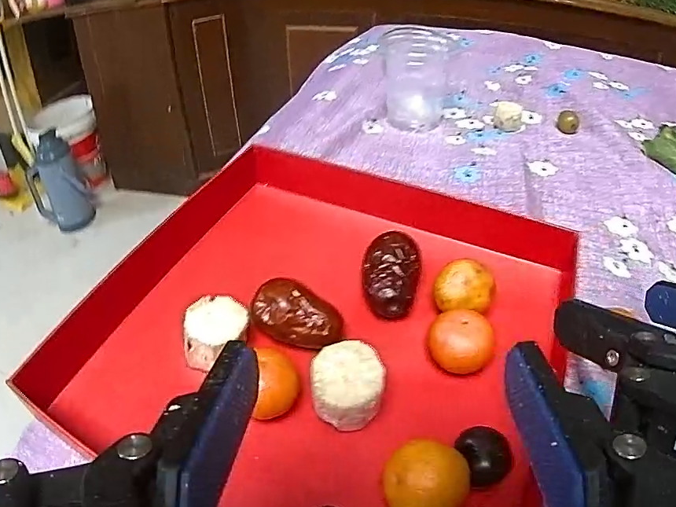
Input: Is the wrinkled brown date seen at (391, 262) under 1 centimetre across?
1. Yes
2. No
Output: 2
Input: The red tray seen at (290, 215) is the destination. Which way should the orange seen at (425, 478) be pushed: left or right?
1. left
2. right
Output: 1
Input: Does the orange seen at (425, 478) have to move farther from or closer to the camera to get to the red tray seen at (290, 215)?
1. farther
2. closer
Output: 1
